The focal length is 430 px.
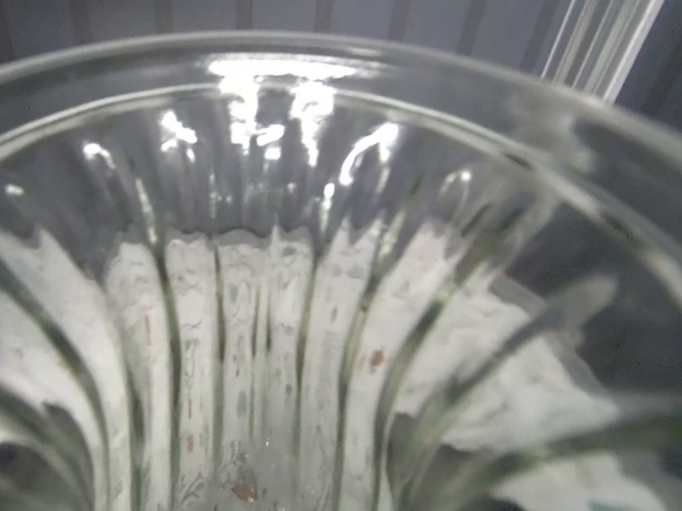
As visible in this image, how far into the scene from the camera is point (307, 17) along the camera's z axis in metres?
0.294

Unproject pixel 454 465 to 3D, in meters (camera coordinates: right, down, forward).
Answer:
(0.017, 0.032, 0.081)

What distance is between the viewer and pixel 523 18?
34.4 centimetres

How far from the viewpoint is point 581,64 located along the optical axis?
1.214 ft

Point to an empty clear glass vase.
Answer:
[255,299]

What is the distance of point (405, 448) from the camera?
97mm

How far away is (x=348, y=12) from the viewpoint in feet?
0.988

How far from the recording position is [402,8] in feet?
1.022

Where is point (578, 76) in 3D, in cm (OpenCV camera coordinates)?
(17.7, -13.2, 37.6)

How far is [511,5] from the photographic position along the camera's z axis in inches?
13.19

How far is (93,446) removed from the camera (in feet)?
0.265
